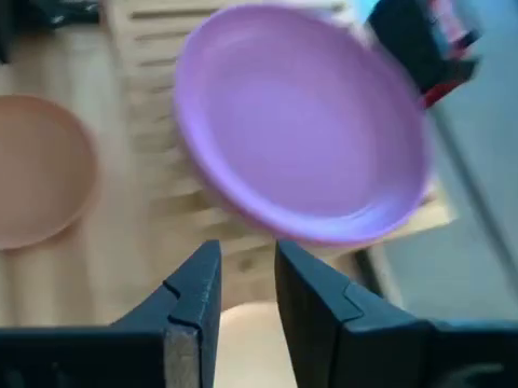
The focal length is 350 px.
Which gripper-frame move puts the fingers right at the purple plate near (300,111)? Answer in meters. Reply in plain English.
Should be 0.053 m to the right, 0.021 m up and 0.176 m forward.
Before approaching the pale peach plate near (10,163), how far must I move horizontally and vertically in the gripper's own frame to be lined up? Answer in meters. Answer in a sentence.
The alignment correction needed for the pale peach plate near (10,163) in gripper coordinates is 0.255 m to the left and 0.053 m down.
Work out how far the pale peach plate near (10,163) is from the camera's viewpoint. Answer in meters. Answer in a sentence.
It's 0.409 m away.
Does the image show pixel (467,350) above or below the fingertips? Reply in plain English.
In the image, pixel (467,350) is below the fingertips.
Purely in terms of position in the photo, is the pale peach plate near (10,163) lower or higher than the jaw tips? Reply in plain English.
In the photo, the pale peach plate near (10,163) appears higher than the jaw tips.
